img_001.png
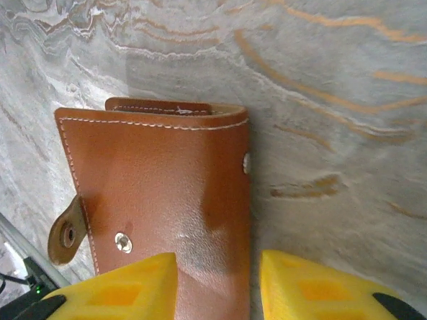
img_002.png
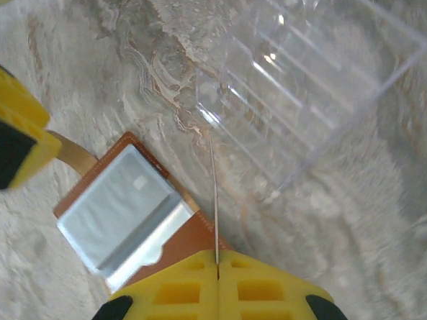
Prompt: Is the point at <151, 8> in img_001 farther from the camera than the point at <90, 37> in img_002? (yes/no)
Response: No

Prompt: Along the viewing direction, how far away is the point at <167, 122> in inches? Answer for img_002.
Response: 9.9

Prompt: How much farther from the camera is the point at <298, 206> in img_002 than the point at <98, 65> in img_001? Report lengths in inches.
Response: 3.2

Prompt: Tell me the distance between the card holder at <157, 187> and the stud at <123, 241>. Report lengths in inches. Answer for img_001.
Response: 1.5

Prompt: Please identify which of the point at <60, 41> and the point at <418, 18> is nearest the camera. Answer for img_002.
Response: point at <418, 18>

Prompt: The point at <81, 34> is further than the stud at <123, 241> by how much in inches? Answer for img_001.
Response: 0.8

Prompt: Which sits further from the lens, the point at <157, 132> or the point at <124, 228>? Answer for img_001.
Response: point at <124, 228>

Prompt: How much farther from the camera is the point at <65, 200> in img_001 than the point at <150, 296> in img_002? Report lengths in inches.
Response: 6.9

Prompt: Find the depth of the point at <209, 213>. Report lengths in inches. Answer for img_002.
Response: 9.1

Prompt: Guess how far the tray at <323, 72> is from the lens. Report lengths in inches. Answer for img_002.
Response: 9.0

